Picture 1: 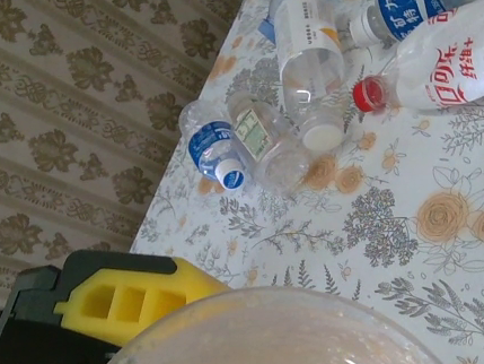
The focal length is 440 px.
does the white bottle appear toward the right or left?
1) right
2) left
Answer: 1)
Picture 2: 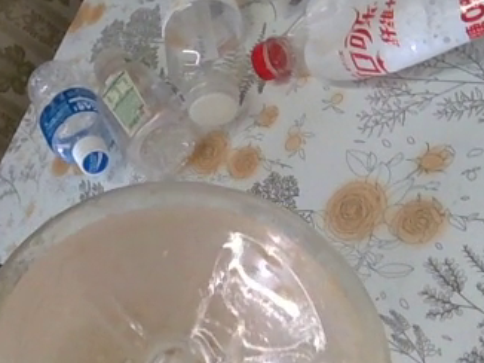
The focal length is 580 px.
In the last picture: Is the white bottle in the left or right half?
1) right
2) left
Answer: 2)
